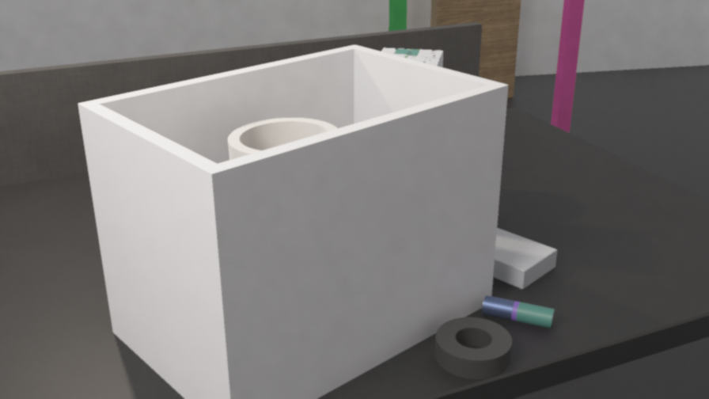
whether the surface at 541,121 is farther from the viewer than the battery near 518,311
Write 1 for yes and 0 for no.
1
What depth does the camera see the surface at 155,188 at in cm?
57.4
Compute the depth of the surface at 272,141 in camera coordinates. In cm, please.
71.1
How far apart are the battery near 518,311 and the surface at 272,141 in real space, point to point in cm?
27.6
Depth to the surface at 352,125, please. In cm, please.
58.9
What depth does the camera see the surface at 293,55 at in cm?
129.0
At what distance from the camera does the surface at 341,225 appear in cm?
59.9
